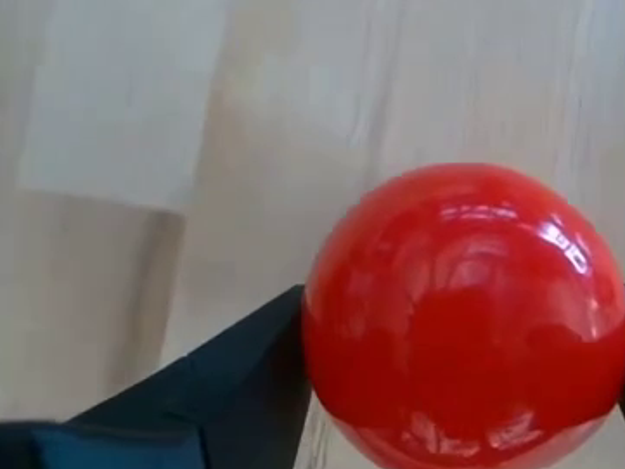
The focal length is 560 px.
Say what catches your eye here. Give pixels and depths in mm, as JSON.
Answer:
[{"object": "red ball", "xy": [464, 321], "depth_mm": 75}]

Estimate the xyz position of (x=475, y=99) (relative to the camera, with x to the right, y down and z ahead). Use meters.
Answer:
(0.041, -0.034, 0.136)

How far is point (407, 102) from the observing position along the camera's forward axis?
0.139 m

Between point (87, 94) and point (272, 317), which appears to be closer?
point (272, 317)

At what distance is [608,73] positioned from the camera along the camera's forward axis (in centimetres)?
13.1

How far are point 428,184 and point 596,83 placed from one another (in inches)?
3.08

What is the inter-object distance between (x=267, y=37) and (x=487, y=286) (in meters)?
0.098

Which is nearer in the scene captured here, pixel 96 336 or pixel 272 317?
pixel 272 317

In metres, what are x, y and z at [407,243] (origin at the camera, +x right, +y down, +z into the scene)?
(0.014, 0.001, 0.078)

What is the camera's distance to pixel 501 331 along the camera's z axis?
0.074 m

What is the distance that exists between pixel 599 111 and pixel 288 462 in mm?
109

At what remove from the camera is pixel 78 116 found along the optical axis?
6.00 inches

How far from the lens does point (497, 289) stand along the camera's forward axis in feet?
0.244

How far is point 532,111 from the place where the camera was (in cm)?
13.4

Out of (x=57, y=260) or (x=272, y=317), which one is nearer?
(x=272, y=317)

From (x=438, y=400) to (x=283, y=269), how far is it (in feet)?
0.239

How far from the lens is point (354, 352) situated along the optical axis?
0.262ft

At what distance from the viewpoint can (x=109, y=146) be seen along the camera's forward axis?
15.1 cm
